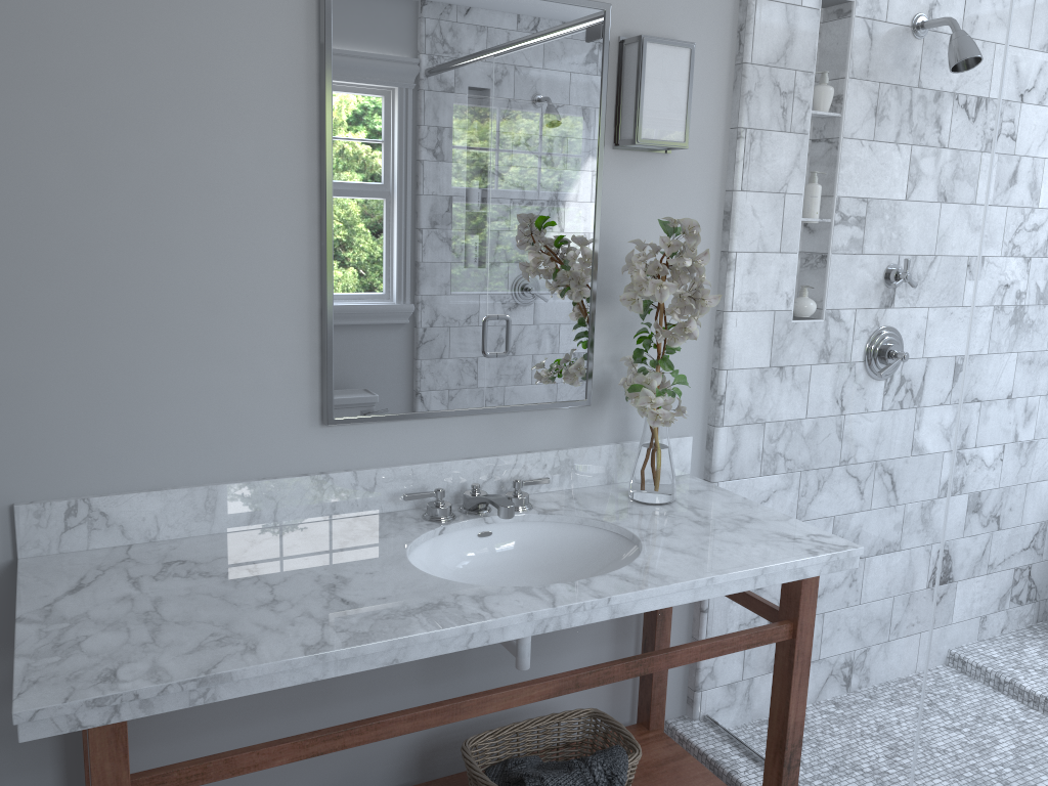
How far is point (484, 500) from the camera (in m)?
2.126
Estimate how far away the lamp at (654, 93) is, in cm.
224.1
